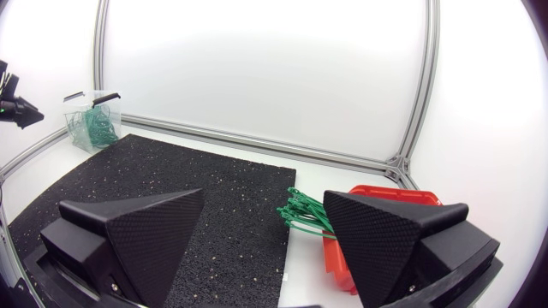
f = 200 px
**Question:** Give me the depth of the spot at (284,24). Answer in a sentence.
**Answer:** Its depth is about 491 millimetres.

**Question:** What is the depth value of the spot at (241,293)? Tell me briefly.
**Answer:** Roughly 208 millimetres from the viewpoint.

**Question:** I need the actual distance from the spot at (321,14) to the spot at (241,293), not the on-screen one. Tell me briefly.
**Answer:** Approximately 663 millimetres.

**Question:** Estimate, in the real 3D scene, the distance from the spot at (111,78) to the spot at (284,24). Tell me briefly.
**Answer:** Approximately 804 millimetres.

**Question:** Tell me the distance from the camera to the spot at (321,14). Answer in a sentence.
**Answer:** Its depth is about 459 millimetres.

**Question:** Find the distance between the spot at (111,78) and the camera. Tell me briefly.
**Answer:** Somewhere near 666 millimetres.

**Question:** What distance separates the spot at (272,268) from the spot at (179,239)? Tell me briefly.
**Answer:** Estimated: 231 millimetres.

**Question:** Depth of the spot at (272,268) from the viewer? Answer in a sentence.
**Answer:** Its depth is about 254 millimetres.

